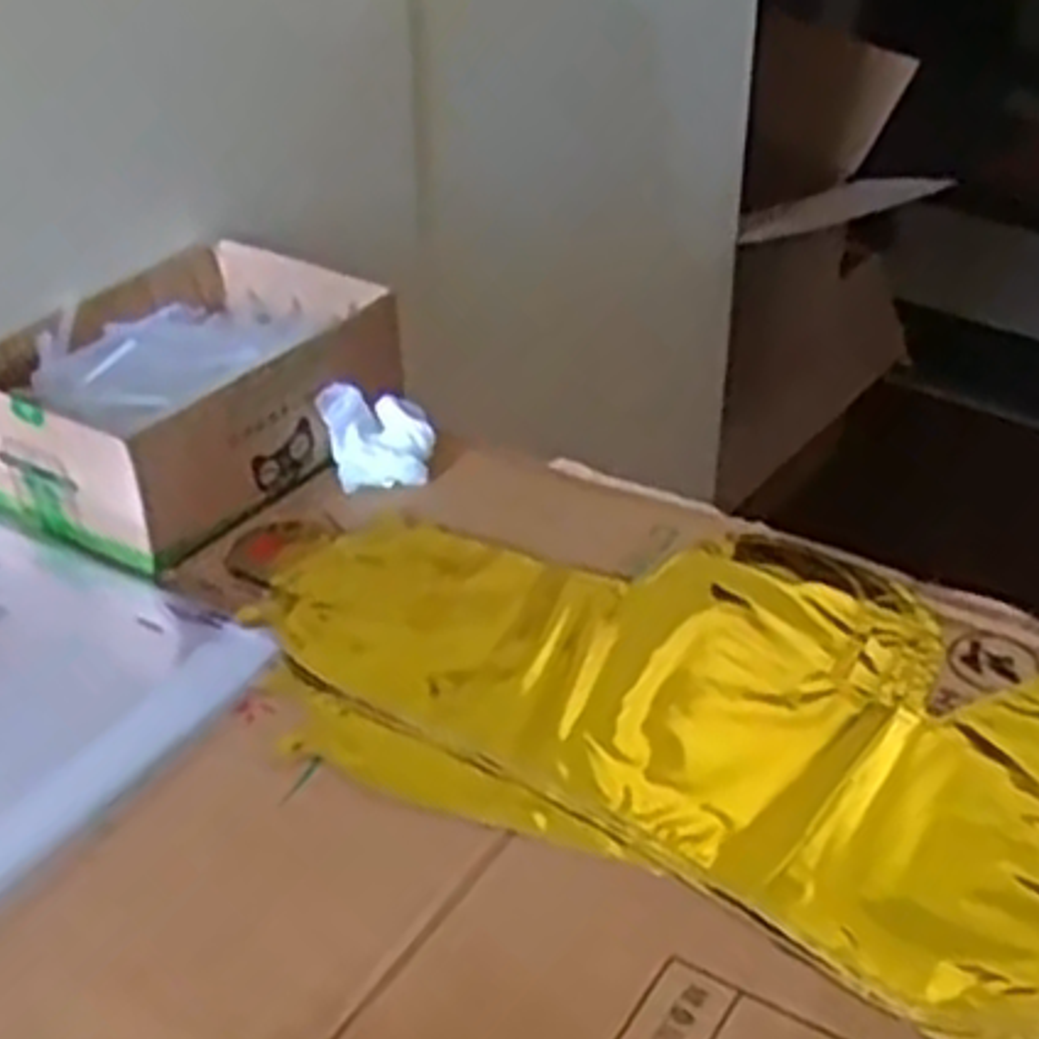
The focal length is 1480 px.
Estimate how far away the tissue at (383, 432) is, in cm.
72.0
